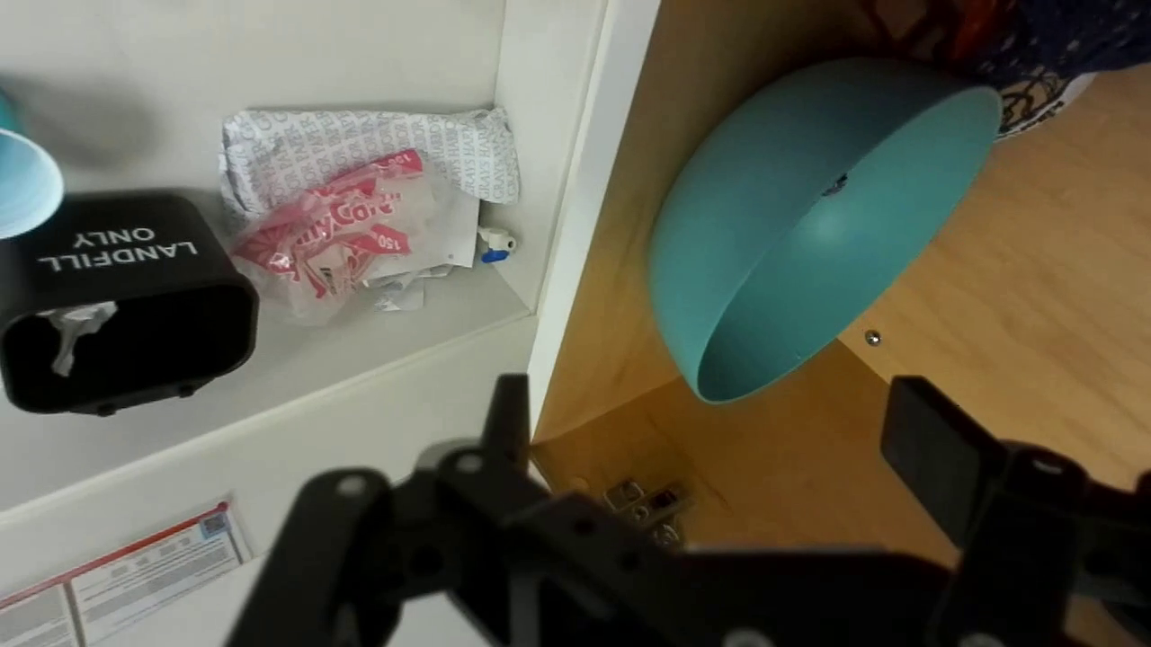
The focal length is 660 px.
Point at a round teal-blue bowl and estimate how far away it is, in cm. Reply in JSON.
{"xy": [825, 181], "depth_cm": 21.5}
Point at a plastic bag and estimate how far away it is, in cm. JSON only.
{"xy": [353, 223], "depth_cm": 71.0}
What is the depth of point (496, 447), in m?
0.123
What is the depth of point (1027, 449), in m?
0.120
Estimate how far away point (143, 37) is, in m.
0.572
